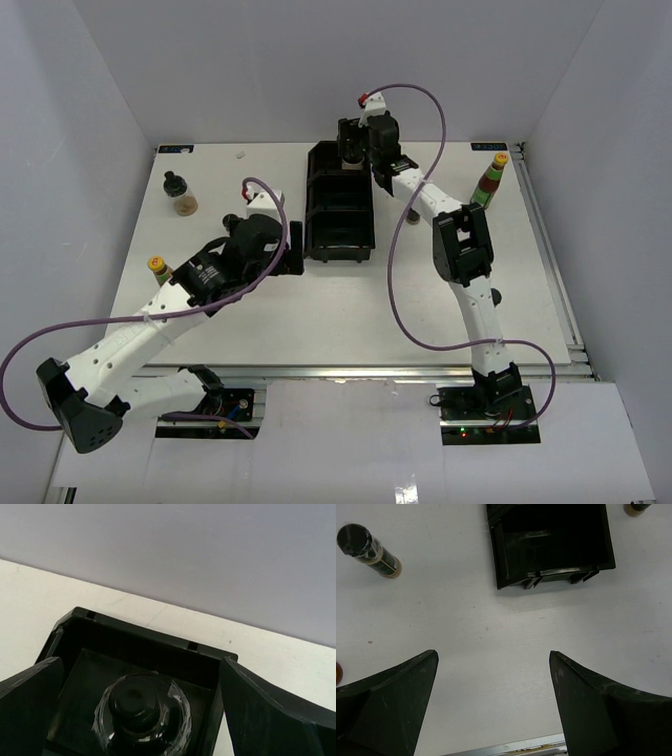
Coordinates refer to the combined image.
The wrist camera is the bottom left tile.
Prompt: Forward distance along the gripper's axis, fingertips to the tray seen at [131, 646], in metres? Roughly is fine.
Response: The tray seen at [131, 646]: 0.07 m.

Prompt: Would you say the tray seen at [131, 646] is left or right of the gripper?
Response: From what I can see, left.

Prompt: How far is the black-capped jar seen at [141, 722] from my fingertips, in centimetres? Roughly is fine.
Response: roughly 3 cm

